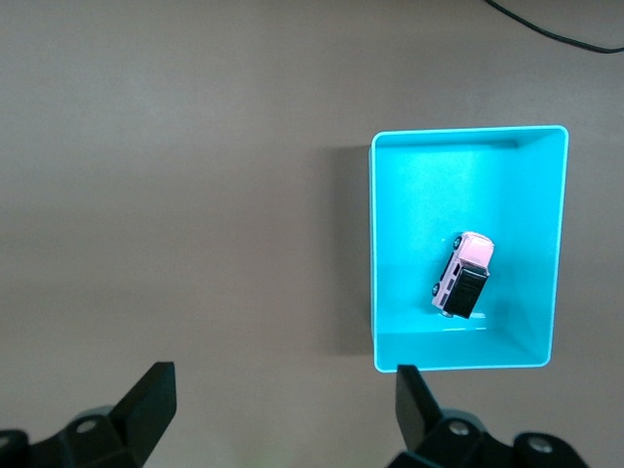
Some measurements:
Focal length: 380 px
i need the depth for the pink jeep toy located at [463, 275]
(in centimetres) Approximately 54.2 cm
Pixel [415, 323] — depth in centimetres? Approximately 60.2 cm
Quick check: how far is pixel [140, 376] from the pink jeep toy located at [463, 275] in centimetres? Approximately 53.9 cm
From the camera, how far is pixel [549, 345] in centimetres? Approximately 48.8 cm
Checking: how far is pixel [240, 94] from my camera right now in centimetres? Approximately 54.3 cm
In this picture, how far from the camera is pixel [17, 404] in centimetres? Approximately 63.2 cm
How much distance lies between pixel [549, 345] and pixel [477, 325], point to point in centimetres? Approximately 12.1 cm
